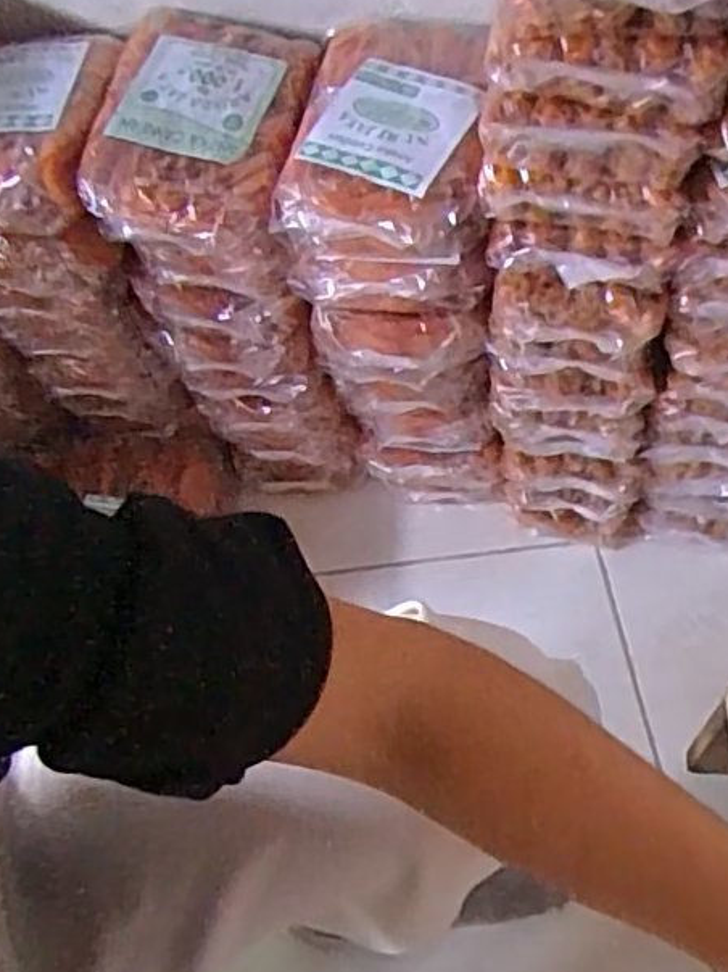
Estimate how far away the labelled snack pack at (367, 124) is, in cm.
61.8
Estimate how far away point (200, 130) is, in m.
0.611
